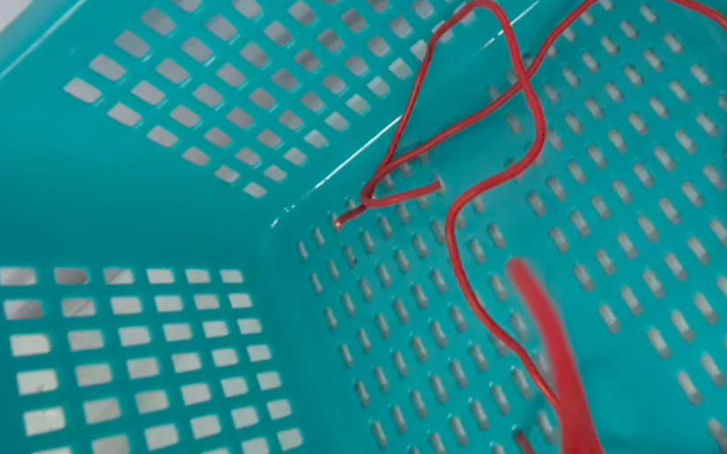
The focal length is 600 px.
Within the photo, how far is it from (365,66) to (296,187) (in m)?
0.057

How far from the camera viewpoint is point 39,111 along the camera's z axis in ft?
0.685

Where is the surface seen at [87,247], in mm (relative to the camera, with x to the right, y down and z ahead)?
(-83, 5, 222)

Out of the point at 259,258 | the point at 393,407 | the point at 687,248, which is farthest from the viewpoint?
the point at 259,258

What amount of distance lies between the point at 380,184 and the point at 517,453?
0.108 meters

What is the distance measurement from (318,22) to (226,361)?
0.112 meters

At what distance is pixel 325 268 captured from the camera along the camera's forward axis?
252 mm

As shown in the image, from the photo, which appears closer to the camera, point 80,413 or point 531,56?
point 80,413

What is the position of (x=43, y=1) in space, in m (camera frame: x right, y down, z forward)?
(-0.087, -0.061, 0.195)

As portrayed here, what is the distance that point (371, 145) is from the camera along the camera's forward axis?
0.817ft

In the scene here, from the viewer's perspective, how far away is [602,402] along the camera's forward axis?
0.183 metres

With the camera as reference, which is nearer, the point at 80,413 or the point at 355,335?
the point at 80,413

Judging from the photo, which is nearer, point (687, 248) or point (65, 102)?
point (687, 248)

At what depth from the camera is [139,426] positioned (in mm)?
197

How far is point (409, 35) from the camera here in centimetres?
22.2

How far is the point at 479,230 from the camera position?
0.218 meters

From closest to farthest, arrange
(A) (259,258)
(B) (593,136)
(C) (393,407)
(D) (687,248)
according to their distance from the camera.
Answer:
(D) (687,248), (B) (593,136), (C) (393,407), (A) (259,258)

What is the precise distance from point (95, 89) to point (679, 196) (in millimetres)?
187

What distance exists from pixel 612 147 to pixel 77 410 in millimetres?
174

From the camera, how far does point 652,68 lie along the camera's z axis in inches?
7.54

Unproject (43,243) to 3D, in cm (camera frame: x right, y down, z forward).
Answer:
(-9.2, 0.3, 21.4)

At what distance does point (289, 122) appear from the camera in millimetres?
237

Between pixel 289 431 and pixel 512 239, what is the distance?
9.8 centimetres
